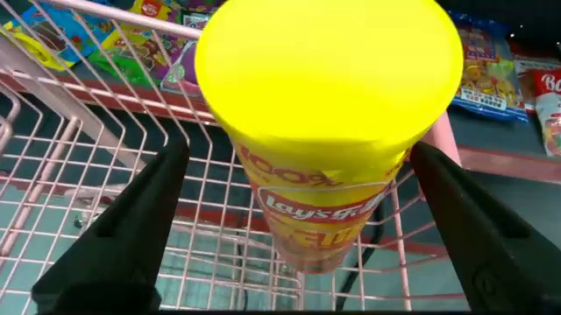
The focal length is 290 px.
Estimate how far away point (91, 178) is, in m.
0.82
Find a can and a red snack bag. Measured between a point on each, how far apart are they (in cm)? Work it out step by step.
Can: at (328, 91), depth: about 6.7 cm
Red snack bag: at (546, 78), depth: about 46.7 cm
Offset across the image: about 44.0 cm
Depth offset = 46.7 - 6.7 = 40.0 cm
Straight-line distance = sqrt(offset across the image^2 + depth offset^2) = sqrt(44.0^2 + 40.0^2) = 59.5 cm
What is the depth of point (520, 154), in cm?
44.3
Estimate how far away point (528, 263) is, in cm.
7.0
